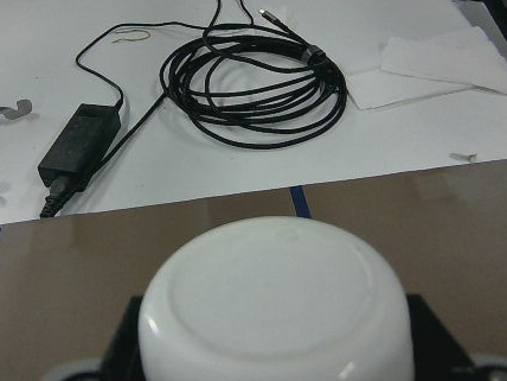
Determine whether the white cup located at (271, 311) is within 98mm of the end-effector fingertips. Yes
